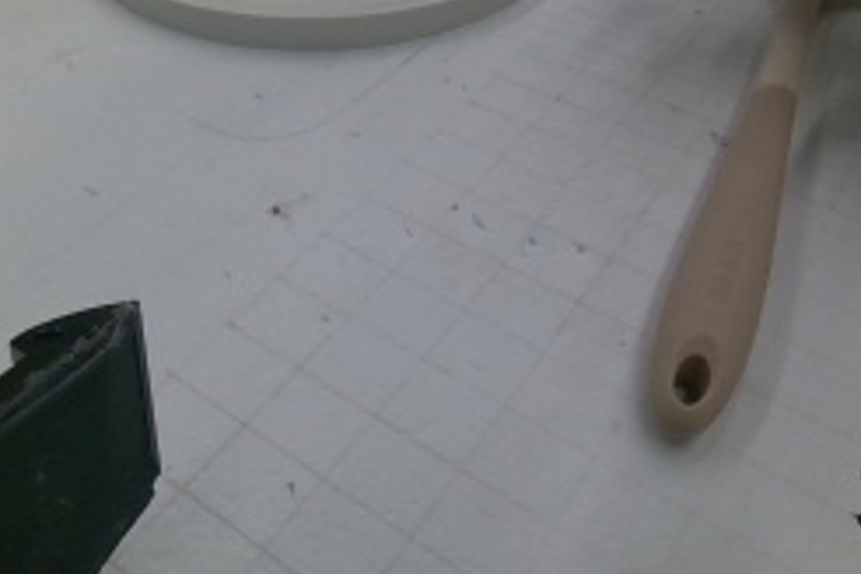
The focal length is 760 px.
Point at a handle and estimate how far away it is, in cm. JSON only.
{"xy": [719, 281], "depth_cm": 19.2}
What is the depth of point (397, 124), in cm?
25.5
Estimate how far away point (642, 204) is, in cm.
23.3
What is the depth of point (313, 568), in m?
0.157
